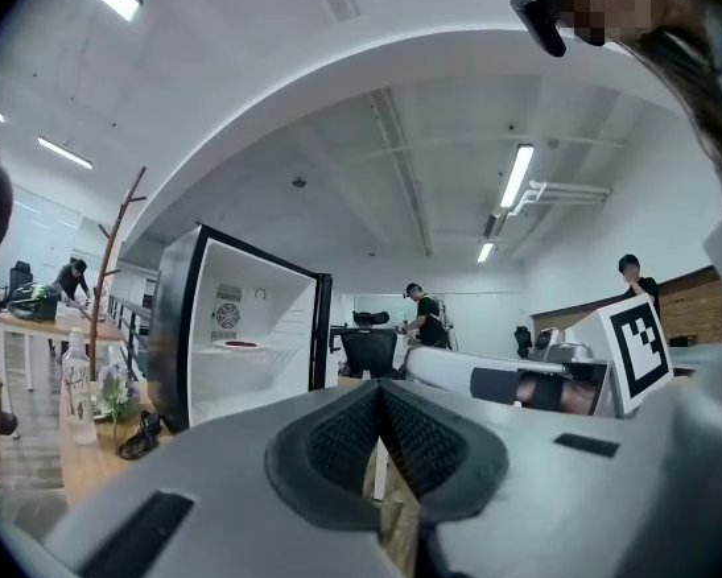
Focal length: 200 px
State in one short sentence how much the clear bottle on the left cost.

I can't tell the bottle's price from the photo.

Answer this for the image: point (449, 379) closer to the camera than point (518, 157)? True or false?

true

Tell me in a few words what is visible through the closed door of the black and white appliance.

Its door is open, not closed.

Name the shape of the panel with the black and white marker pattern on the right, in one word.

Square

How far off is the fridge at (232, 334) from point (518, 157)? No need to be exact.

2.8 m

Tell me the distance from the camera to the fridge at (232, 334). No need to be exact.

0.6 m

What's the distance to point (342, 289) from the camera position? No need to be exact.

5.8 m

